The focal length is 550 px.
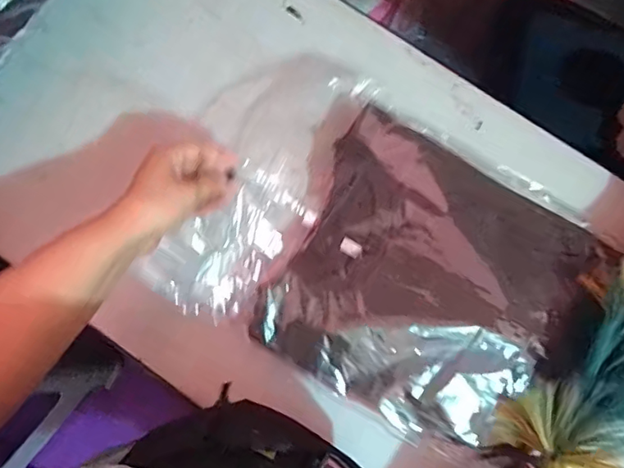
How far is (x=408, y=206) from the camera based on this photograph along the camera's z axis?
0.529m

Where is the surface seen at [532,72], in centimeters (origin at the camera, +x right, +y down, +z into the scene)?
(36.5, -26.7, 91.1)

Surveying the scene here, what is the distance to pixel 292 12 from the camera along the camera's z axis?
0.630m

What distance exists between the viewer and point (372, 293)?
0.510 metres

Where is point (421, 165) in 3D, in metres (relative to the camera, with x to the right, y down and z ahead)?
(0.106, -0.067, 0.534)

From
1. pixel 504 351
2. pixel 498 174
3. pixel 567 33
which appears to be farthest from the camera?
pixel 567 33

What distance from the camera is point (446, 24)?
925mm

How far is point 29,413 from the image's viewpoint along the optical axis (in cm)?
101.9

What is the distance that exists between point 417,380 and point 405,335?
0.138 feet

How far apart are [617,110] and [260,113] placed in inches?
24.96

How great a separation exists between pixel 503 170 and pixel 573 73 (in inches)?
17.29

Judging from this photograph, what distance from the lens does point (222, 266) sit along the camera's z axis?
0.516m

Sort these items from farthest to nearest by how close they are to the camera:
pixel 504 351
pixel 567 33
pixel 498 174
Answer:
pixel 567 33, pixel 498 174, pixel 504 351

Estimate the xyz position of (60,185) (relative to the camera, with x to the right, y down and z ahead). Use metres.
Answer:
(-0.261, -0.050, 0.574)

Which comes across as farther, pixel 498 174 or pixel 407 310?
pixel 498 174

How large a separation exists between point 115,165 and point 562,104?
2.330 feet

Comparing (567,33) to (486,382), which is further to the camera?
(567,33)

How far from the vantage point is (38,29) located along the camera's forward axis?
594mm

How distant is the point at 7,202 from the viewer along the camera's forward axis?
55.7cm

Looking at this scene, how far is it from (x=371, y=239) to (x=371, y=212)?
27 mm

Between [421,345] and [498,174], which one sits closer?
[421,345]

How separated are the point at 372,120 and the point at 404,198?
84 mm

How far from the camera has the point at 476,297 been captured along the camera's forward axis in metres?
0.505
